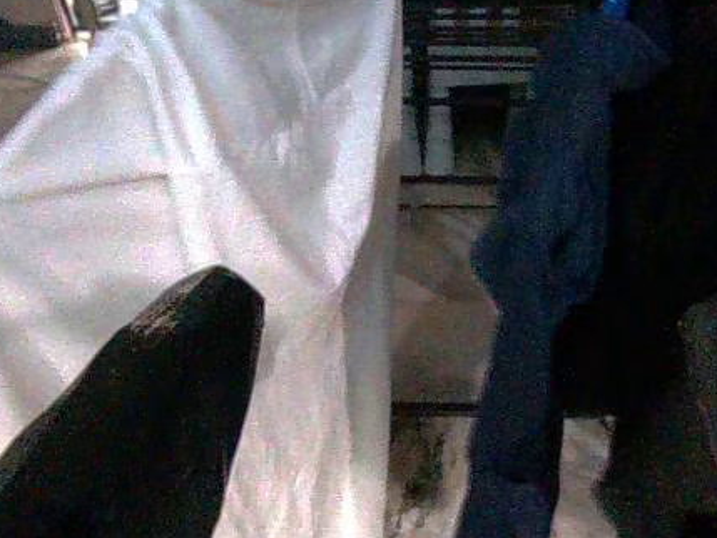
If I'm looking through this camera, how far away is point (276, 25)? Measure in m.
0.396 m
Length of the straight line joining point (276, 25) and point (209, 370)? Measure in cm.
35.1 cm
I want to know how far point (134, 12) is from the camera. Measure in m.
0.343 m
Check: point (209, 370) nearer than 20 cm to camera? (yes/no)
Yes
